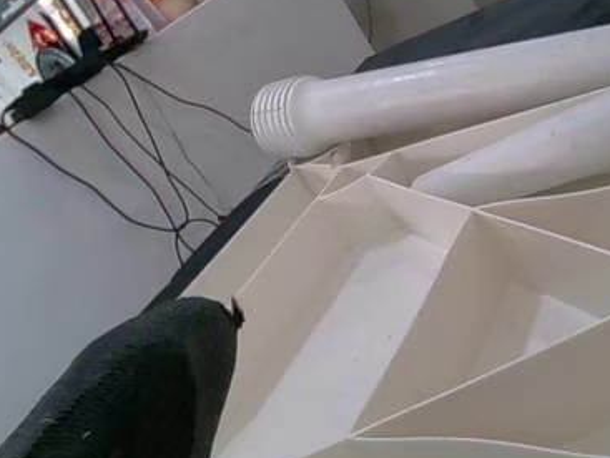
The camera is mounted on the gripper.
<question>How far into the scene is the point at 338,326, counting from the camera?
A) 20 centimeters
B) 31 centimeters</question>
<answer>B</answer>
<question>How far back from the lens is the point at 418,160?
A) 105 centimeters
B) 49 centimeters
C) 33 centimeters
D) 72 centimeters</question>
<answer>C</answer>
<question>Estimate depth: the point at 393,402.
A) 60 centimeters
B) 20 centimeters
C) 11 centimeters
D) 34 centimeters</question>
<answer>B</answer>
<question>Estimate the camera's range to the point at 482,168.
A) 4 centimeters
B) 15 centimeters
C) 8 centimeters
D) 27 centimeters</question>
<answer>D</answer>
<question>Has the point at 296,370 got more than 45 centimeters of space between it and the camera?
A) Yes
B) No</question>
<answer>B</answer>
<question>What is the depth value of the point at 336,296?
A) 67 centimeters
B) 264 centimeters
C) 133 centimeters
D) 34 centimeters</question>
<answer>D</answer>
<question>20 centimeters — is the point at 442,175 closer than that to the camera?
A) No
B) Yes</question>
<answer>A</answer>
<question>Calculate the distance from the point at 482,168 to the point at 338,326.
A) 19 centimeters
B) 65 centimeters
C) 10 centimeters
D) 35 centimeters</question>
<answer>C</answer>
